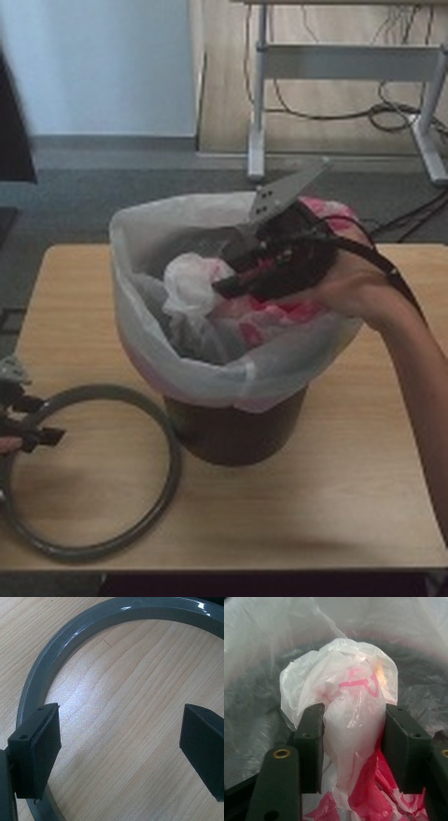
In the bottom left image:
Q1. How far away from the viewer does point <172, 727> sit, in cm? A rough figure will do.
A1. It's 18 centimetres away.

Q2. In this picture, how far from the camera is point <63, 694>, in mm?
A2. I'd estimate 174 millimetres.

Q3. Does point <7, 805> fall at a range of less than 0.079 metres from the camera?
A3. yes

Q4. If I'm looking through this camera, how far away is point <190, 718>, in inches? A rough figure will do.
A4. Somewhere near 4 inches.

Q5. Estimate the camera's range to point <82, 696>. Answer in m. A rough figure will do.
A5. About 0.18 metres.

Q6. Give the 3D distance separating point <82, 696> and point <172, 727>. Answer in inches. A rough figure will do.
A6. The distance is about 3 inches.

